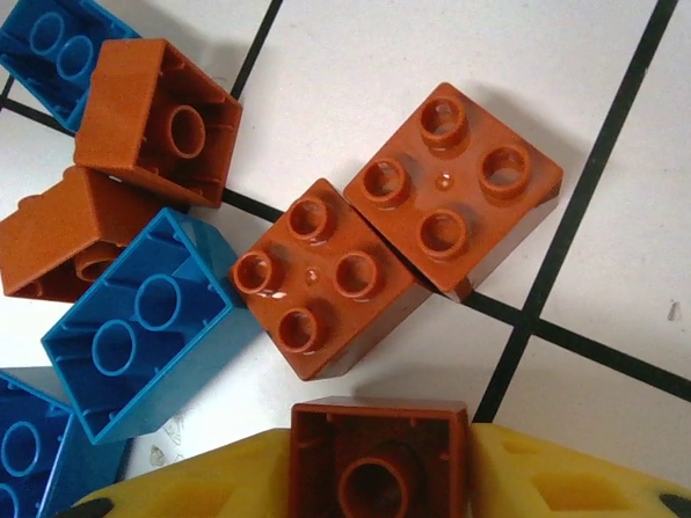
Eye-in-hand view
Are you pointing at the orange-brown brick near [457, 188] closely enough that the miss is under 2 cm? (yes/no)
No.

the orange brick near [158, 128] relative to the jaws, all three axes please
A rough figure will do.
5 cm left, 6 cm up, 5 cm forward.

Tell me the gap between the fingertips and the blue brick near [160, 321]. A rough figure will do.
About 6 cm.

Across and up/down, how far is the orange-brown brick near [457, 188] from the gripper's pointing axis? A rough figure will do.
1 cm right, 5 cm up.

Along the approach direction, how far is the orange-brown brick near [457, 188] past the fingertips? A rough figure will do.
About 2 cm.

